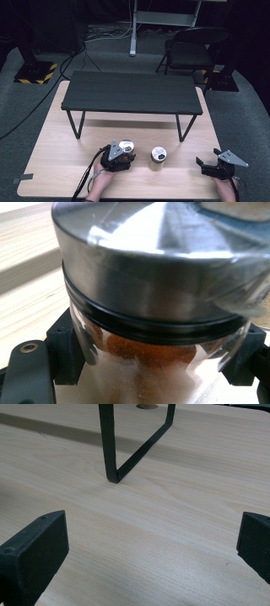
How far apart, point to point, are the spot at pixel x=67, y=352 and the spot at pixel x=9, y=214, in cm? Round it. Answer: That's roughly 28 centimetres.
The spot at pixel x=67, y=352 — depth, in cm? Round it. Answer: That's 7 centimetres.
Depth estimate for the spot at pixel x=30, y=338, please. Use cm. Round it. Answer: The camera is 13 centimetres from the spot at pixel x=30, y=338.
Depth to the spot at pixel x=9, y=214, please. Use cm. Round it. Answer: The spot at pixel x=9, y=214 sits about 26 centimetres away.
Work out how far the spot at pixel x=30, y=338 is from the spot at pixel x=17, y=272. Use cm. Round it. Answer: approx 9 centimetres
Check which of the spot at pixel x=22, y=317 and the spot at pixel x=34, y=284 is farther from the camera. Answer: the spot at pixel x=34, y=284
How far off is the spot at pixel x=17, y=272 from whoever took this picture, in cm? Round it. Answer: Somewhere near 18 centimetres.
Estimate the real-world distance between the spot at pixel x=34, y=284 and the spot at pixel x=22, y=317. Use cm. Round it. Answer: Around 4 centimetres, point to point.
